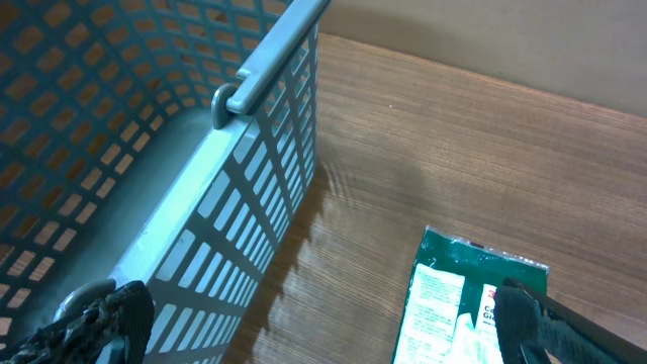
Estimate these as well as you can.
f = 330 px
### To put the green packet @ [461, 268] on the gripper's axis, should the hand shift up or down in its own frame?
Down.

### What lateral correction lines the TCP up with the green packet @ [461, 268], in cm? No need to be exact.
15 cm right.

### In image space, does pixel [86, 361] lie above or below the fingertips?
Below.

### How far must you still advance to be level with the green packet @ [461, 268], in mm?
211 mm.

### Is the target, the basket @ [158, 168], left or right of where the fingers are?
Left.

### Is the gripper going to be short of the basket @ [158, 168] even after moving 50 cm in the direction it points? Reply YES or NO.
NO.

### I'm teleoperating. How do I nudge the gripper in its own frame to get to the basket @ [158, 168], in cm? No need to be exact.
22 cm left / 10 cm down / 33 cm forward.

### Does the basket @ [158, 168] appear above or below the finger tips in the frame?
Above.

